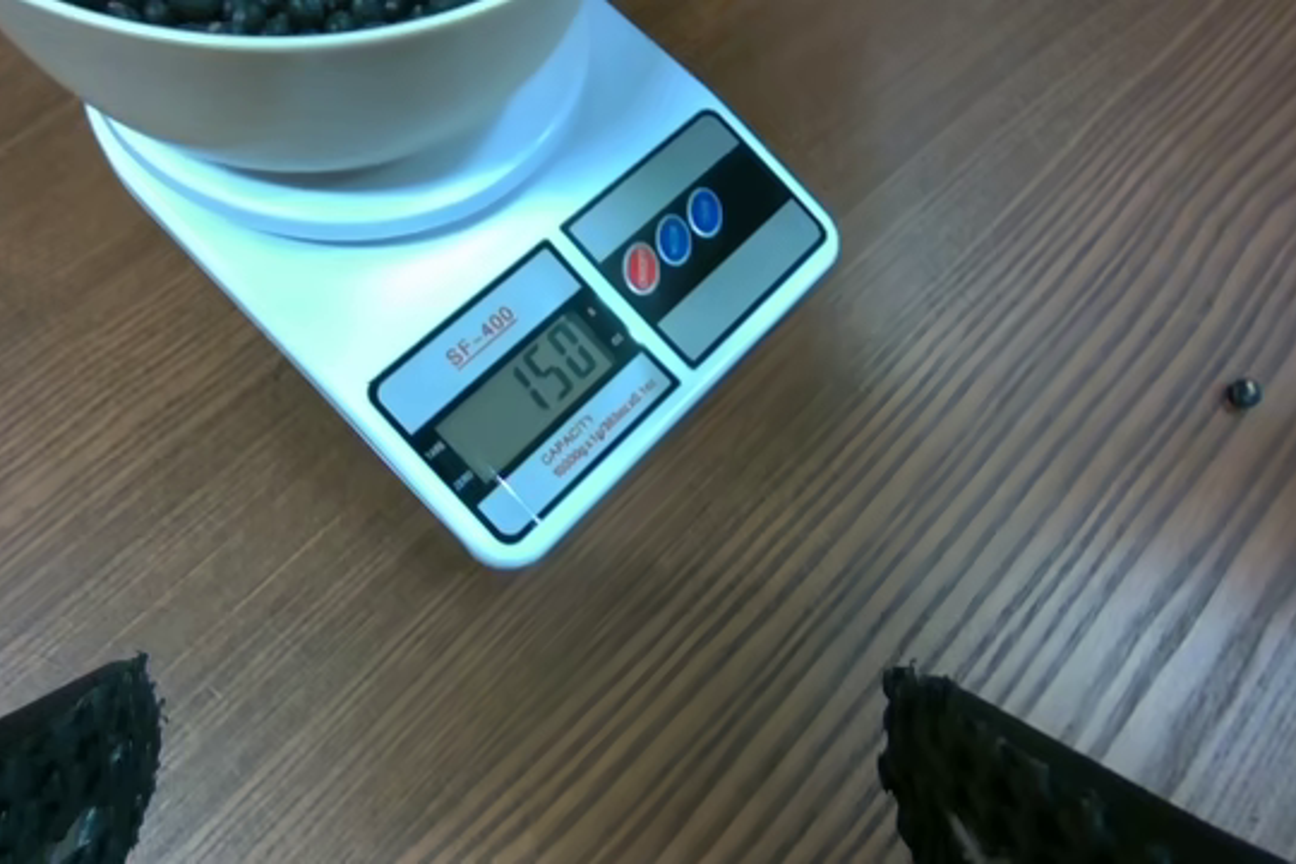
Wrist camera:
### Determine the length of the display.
approximately 0.050m

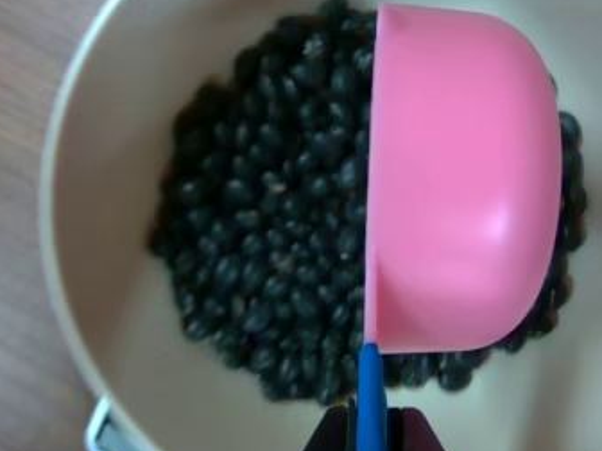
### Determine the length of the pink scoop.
approximately 0.069m

